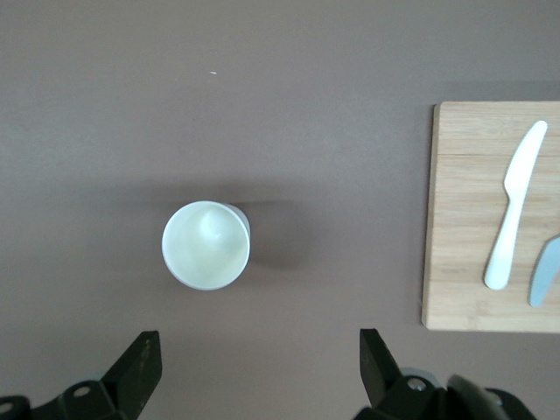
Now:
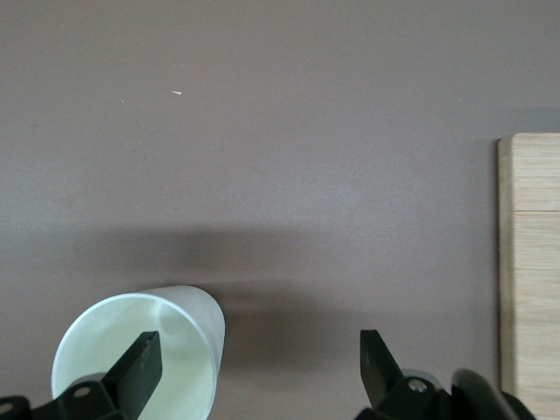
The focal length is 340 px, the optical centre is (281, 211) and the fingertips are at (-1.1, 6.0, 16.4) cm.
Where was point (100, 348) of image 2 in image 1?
[180, 239]
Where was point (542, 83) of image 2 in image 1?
[468, 63]
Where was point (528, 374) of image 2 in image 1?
[438, 256]
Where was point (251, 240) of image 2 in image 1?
[266, 174]
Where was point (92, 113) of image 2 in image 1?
[154, 88]
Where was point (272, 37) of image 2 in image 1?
[279, 29]
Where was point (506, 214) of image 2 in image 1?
[434, 157]
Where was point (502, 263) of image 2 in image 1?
[430, 189]
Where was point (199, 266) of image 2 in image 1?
[233, 192]
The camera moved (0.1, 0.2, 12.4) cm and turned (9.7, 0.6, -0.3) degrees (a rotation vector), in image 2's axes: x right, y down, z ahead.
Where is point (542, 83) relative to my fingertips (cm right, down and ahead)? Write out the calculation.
Match in image 1: (468, 63)
Lens distortion: small
Corrected for the turn = (468, 63) rotated by (-9.7, -0.6, 0.3) degrees = (454, 129)
Disparity in x = 454 - 542 = -88 px
Pixels from centre = 454 - 281 = 173 px
Depth = (focal length * move right - pixels from centre * move ahead) / disparity = (340 * 0.1 - 173 * 12.4) / (-88) = (34 - 2145.2) / (-88) = -2111.2 / (-88) = 24.0 cm
Right of the camera ~ 18.6 cm
Down from the camera ~ -9.2 cm
Offset = (right, down, depth) - fingertips = (18.6, -9.2, 24.0) - (-1.1, 6.0, 16.4) = (19.7, -15.2, 7.6) cm
Between the fingers? no
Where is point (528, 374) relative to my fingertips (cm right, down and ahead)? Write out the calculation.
Match in image 1: (438, 256)
Lens distortion: small
Corrected for the turn = (438, 256) rotated by (-9.7, -0.6, 0.3) degrees = (439, 317)
Disparity in x = 439 - 528 = -89 px
Pixels from centre = 439 - 281 = 158 px
Depth = (focal length * move right - pixels from centre * move ahead) / disparity = (340 * 0.1 - 158 * 12.4) / (-89) = (34 - 1959.2) / (-89) = -1925.2 / (-89) = 21.6 cm
Right of the camera ~ 15.9 cm
Down from the camera ~ 10.5 cm
Offset = (right, down, depth) - fingertips = (15.9, 10.5, 21.6) - (-1.1, 6.0, 16.4) = (17.0, 4.5, 5.2) cm
Between the fingers? no
